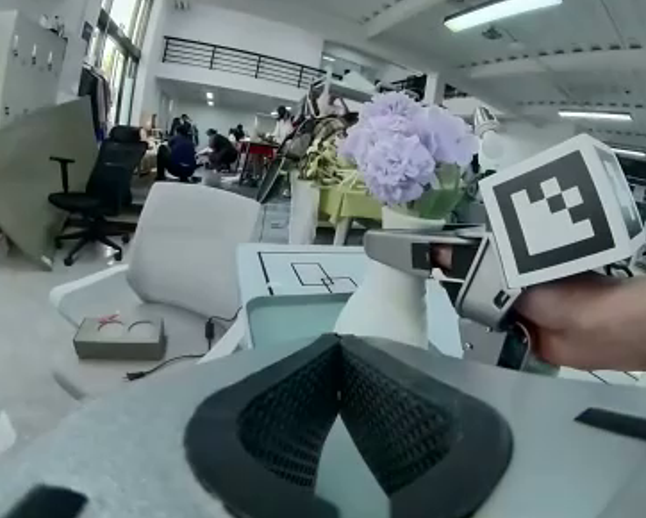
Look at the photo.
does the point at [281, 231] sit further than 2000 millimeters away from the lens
Yes.

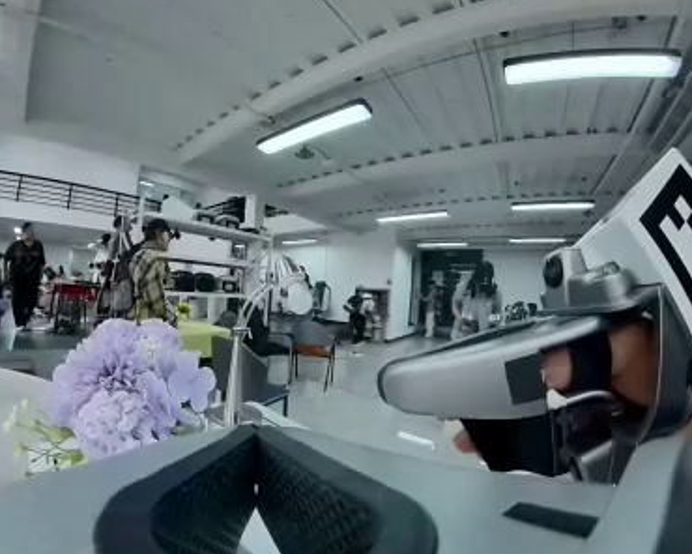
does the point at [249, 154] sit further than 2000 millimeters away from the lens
Yes.

